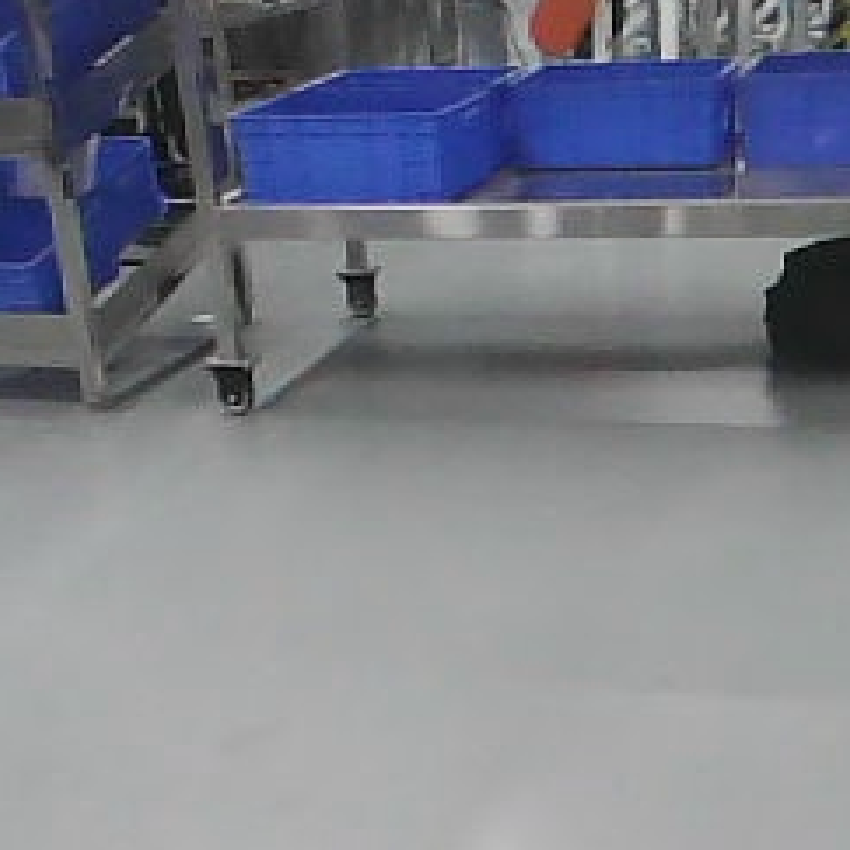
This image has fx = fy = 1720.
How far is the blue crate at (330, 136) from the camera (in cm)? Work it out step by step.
Actual span ≈ 49.6 cm
Edges: (236, 136), (505, 136)
Span in pixels = 505 − 236 = 269 px
Depth = focal length × actual span ÷ span in pixels = 1720 × 49.6 ÷ 269 = 317.1 cm
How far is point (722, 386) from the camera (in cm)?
313.1
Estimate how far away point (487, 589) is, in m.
2.407
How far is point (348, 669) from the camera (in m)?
2.206
